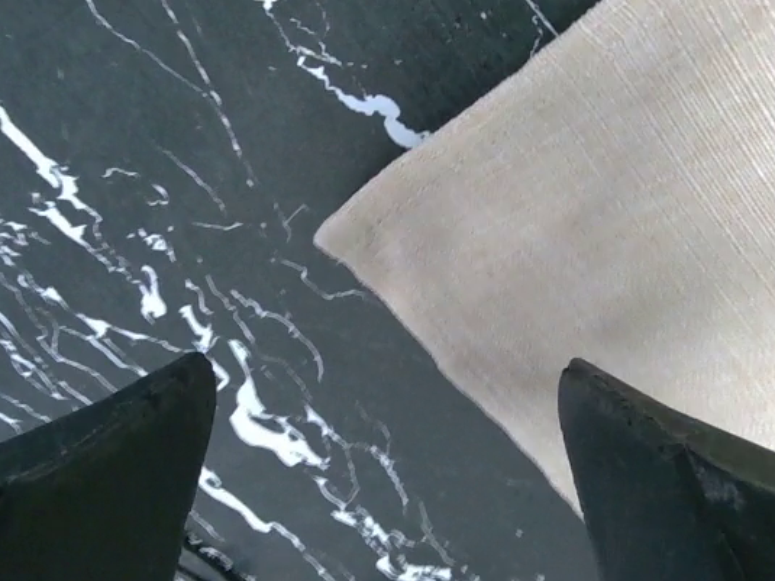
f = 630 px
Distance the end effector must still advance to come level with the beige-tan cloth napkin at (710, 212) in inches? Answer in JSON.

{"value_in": 0.6}

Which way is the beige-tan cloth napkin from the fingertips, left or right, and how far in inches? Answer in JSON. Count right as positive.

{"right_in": 2.8}

